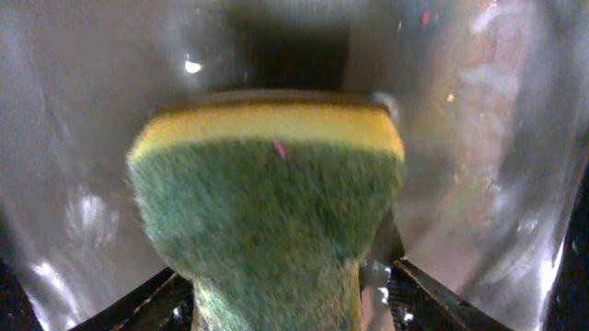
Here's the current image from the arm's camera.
Relative to the gripper, the sponge is on the left.
The estimated depth of the sponge from the camera is 63 millimeters.
